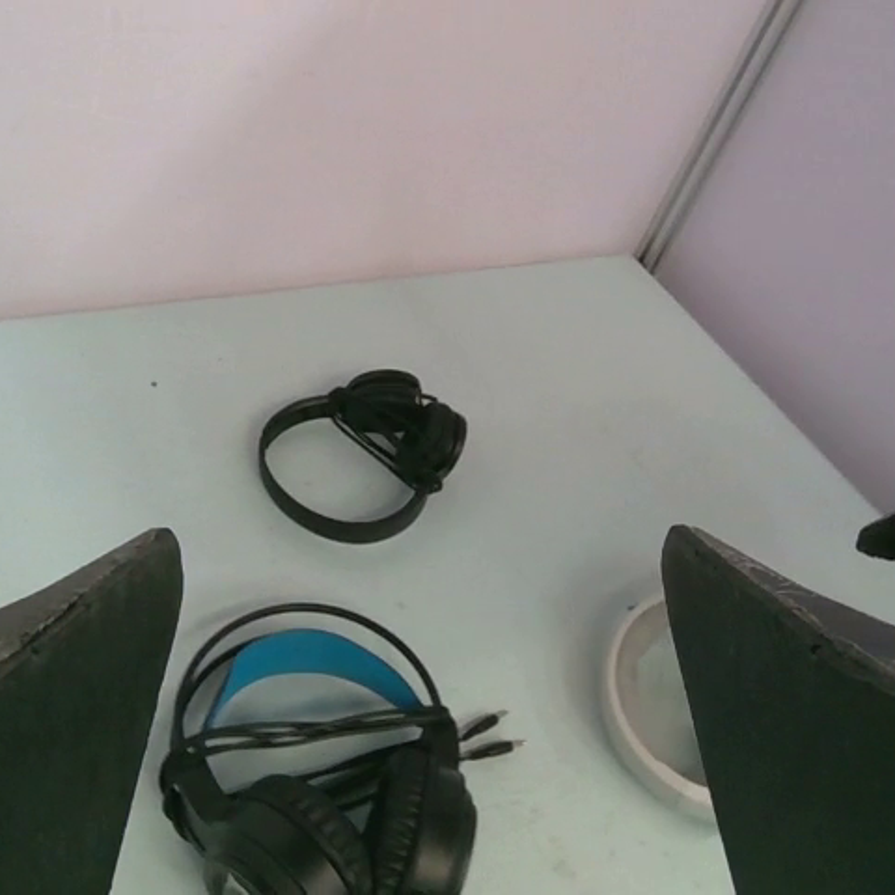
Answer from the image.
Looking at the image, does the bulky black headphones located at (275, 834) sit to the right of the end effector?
nope
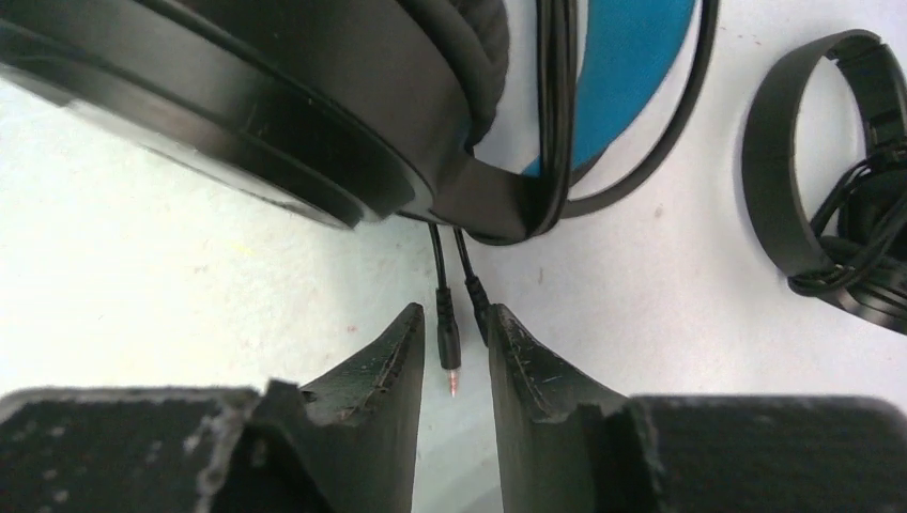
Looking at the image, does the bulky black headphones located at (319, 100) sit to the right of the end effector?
nope
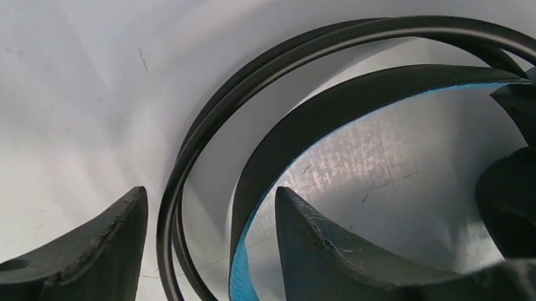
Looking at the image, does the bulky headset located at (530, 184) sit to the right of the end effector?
yep
